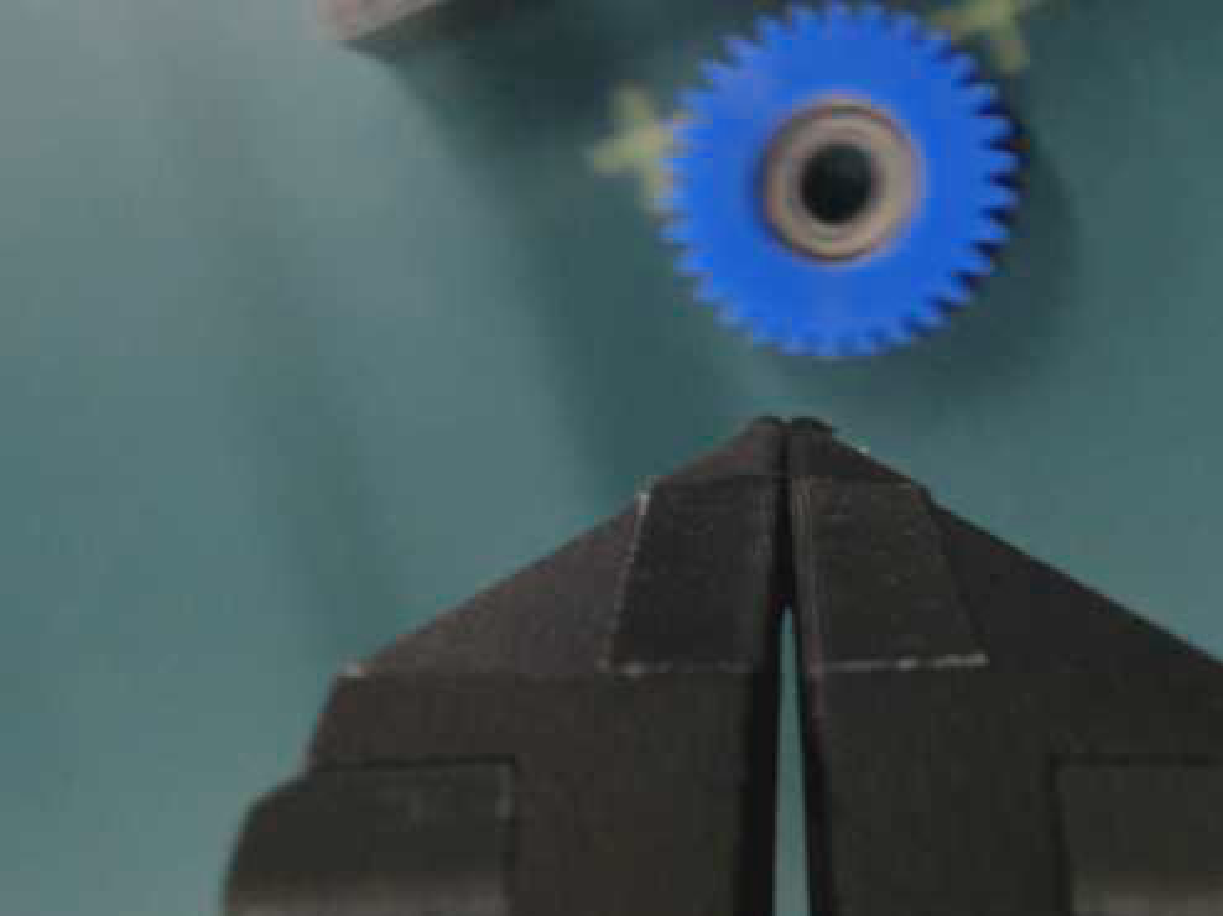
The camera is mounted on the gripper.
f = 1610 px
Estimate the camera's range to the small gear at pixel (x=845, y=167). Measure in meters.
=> Estimated at 0.295 m.
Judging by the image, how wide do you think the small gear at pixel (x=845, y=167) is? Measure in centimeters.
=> 6.1 cm, roughly.
